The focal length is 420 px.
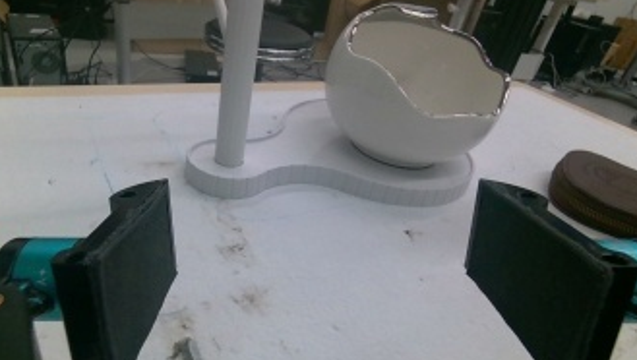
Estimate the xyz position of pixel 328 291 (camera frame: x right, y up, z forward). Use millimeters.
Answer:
(5, -60, 223)

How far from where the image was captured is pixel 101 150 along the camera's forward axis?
29.1cm

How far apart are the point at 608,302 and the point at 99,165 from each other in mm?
284

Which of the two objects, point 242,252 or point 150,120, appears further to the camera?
point 150,120

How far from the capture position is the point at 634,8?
12.608 feet

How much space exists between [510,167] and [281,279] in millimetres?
293

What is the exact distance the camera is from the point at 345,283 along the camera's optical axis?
231 mm

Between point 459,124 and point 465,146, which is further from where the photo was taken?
point 465,146

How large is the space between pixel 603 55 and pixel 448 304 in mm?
4598

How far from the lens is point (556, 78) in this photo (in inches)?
149.63

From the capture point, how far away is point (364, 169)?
319mm

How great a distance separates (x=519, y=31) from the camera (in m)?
1.414

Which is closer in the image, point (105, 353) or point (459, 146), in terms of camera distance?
point (105, 353)

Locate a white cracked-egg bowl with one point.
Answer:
[411, 90]

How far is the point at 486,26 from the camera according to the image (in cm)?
239.2

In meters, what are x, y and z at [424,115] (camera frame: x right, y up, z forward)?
(0.069, 0.042, 0.282)

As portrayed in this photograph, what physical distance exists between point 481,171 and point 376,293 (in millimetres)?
217

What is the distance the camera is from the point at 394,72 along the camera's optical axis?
380mm
